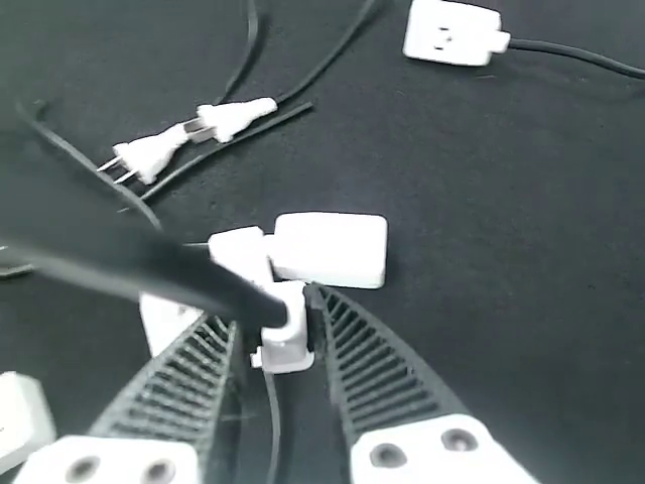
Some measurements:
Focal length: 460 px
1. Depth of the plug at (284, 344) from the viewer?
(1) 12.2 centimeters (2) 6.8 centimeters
(1)
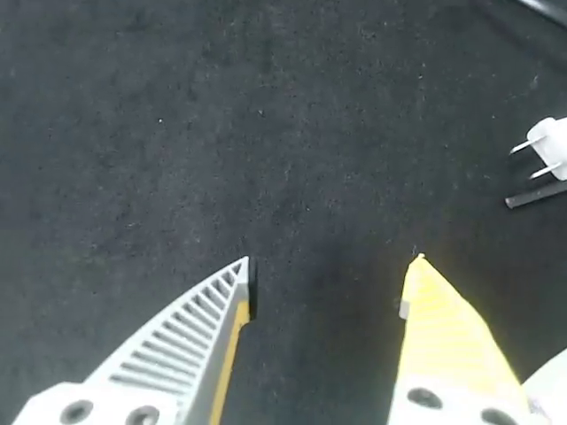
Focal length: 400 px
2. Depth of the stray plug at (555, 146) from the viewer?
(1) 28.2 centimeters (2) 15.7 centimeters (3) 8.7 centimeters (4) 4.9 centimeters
(2)
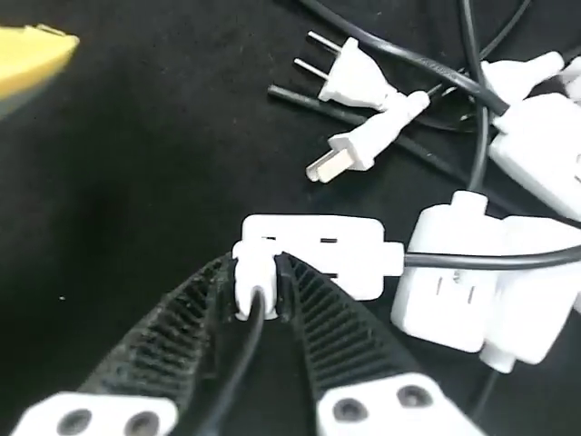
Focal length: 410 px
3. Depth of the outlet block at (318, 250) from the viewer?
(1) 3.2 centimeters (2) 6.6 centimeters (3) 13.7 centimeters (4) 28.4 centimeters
(3)
